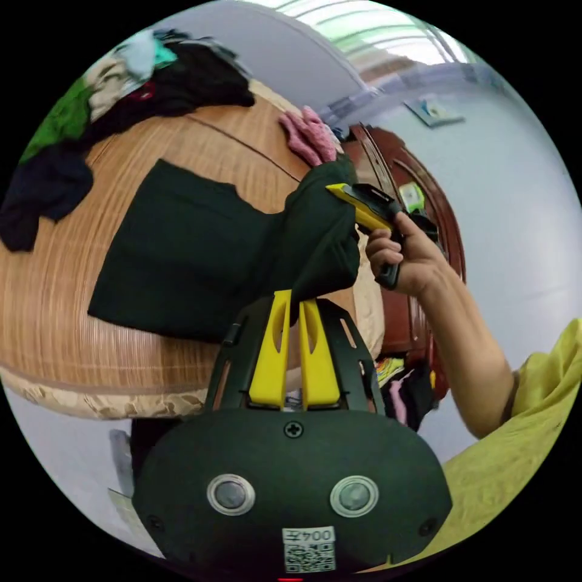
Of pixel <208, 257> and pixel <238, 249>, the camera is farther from pixel <238, 249>.
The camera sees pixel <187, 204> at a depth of 0.219 m.
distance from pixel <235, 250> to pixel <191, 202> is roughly 0.112 m
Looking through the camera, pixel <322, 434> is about 0.045 m away.
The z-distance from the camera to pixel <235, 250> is 0.271 m.
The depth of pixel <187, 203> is 0.220 m.
